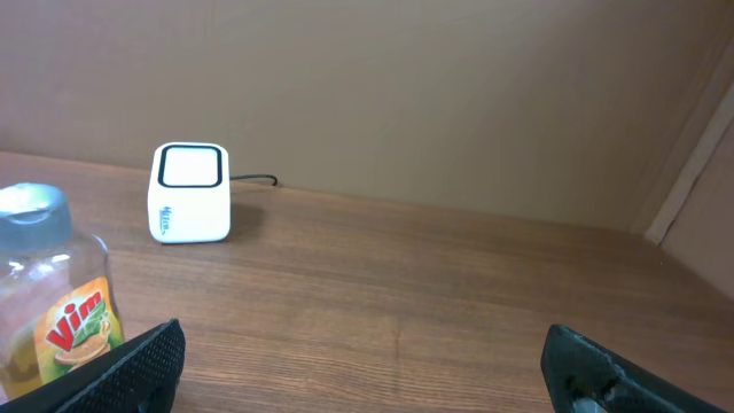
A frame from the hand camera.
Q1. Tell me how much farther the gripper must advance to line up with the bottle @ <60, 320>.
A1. Roughly 8.2 centimetres ahead of the tips.

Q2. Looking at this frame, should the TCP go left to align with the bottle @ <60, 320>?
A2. Yes.

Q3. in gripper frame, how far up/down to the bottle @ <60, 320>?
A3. You'd move 6.8 centimetres down.

